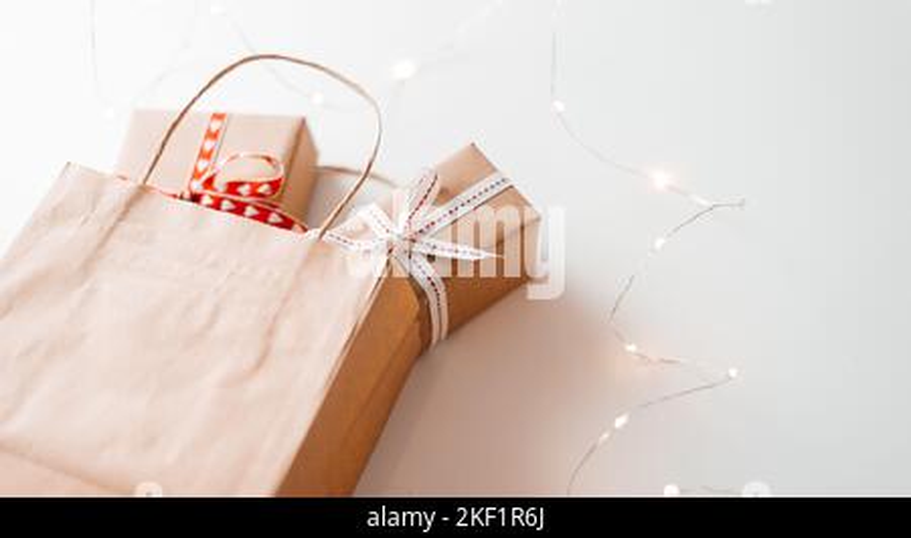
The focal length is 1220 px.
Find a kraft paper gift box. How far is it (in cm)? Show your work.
Position in the image: (223, 146)
Edge pixels: (124, 140), (314, 160)
Size in pixels = sqrt((314 - 124)^2 + (160 - 140)^2) = 191 px
Actual size ≈ 12.0 cm
Distance from the camera = focal length * actual size / size in pixels = 1220 * 12.0 / 191 = 76.6 cm
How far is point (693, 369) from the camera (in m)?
0.755
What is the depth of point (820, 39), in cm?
87.5
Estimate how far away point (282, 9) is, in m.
0.913
